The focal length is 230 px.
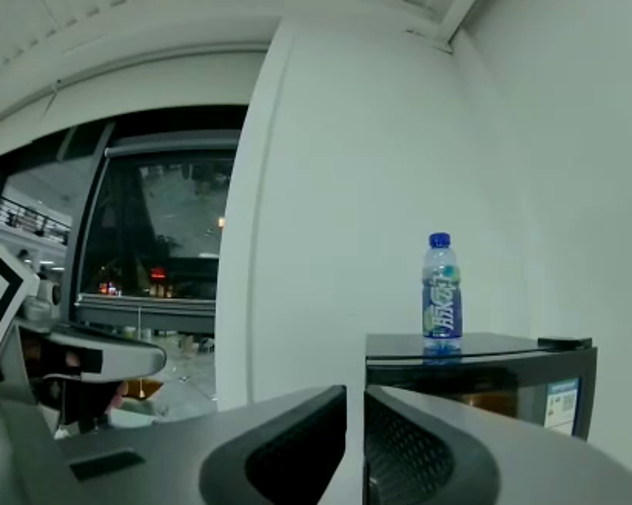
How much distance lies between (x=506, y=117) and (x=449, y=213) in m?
0.543

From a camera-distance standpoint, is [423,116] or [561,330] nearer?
[561,330]

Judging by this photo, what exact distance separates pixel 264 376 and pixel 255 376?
0.028 meters

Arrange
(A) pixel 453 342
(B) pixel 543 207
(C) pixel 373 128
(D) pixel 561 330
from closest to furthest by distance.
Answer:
(A) pixel 453 342 < (D) pixel 561 330 < (B) pixel 543 207 < (C) pixel 373 128

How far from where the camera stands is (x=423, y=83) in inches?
36.92

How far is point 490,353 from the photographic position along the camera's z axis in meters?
0.264

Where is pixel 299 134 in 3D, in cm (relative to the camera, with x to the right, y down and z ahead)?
(-6.8, -43.0, 82.3)

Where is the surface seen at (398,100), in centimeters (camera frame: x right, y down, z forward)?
(33.3, -67.5, 89.1)

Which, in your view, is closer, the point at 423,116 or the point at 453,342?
the point at 453,342

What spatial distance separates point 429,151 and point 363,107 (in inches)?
12.83

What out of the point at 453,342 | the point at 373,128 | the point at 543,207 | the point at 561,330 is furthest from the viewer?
the point at 373,128

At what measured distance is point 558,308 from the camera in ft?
1.591

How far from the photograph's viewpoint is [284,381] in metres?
0.624

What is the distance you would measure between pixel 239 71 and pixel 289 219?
102.1 cm

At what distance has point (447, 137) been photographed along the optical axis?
33.67 inches

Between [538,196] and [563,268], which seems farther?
[538,196]

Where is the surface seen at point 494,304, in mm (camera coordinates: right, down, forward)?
(654, 184, 690)

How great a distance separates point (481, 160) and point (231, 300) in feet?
3.677

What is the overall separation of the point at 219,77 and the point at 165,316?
1.208 m

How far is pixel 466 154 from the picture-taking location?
838 millimetres

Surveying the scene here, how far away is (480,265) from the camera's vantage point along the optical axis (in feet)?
2.361

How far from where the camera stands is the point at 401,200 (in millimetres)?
769

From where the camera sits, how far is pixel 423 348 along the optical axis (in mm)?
333
